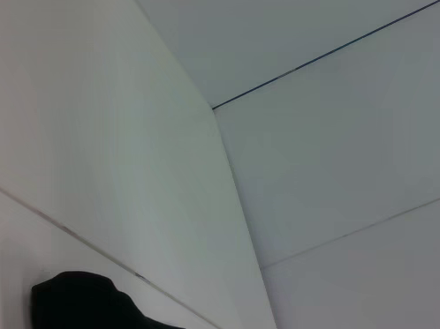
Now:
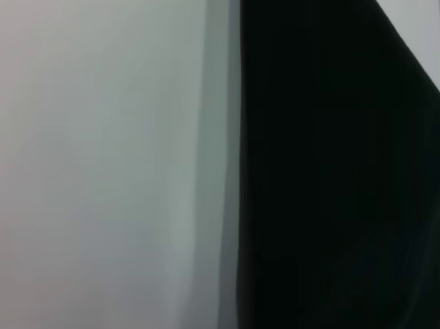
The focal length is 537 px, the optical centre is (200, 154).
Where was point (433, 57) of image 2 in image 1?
[240, 249]
